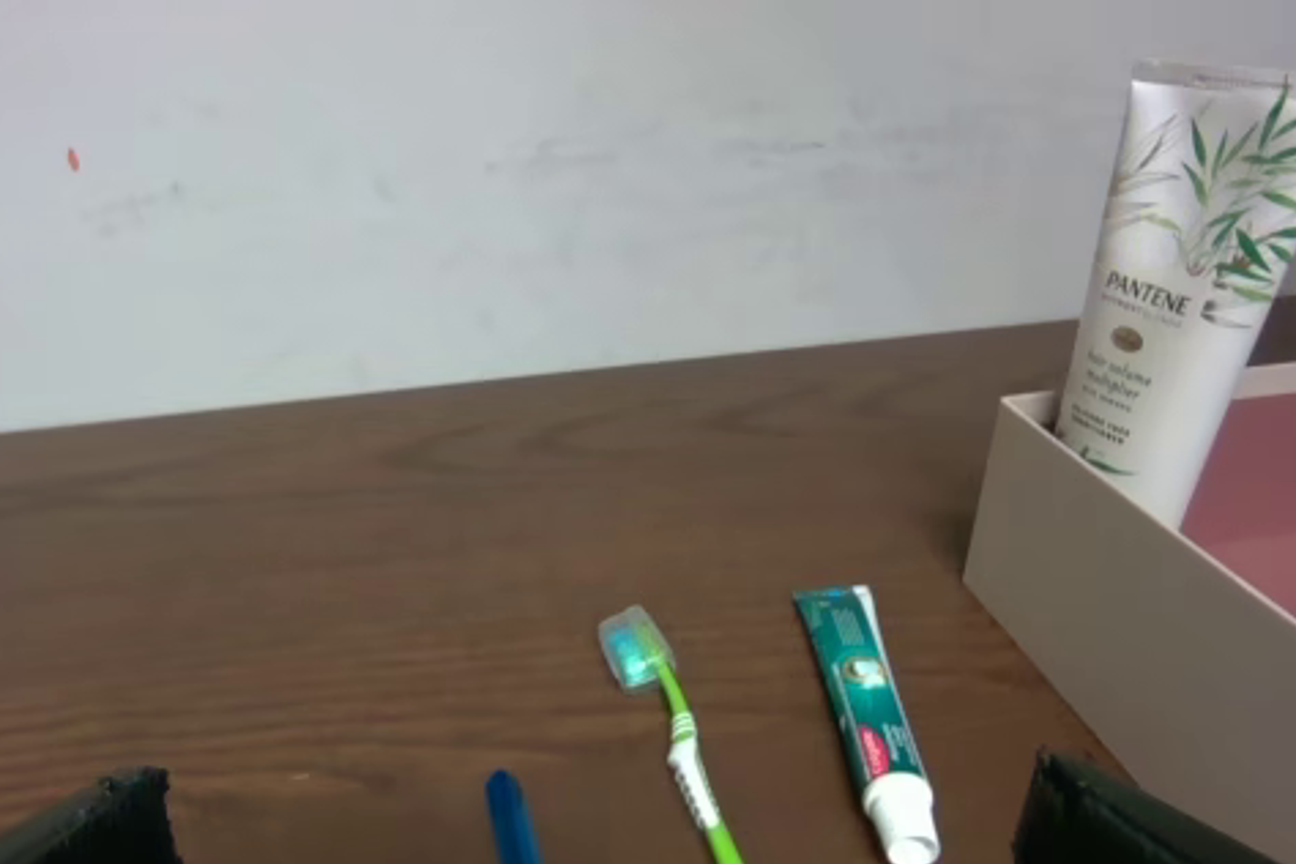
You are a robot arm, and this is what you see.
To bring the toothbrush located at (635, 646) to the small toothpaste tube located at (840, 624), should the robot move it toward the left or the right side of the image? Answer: right
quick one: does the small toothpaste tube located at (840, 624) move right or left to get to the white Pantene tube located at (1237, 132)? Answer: right
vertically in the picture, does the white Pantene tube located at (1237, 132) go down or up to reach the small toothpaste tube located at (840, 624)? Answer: down
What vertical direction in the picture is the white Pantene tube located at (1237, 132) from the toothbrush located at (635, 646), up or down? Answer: up
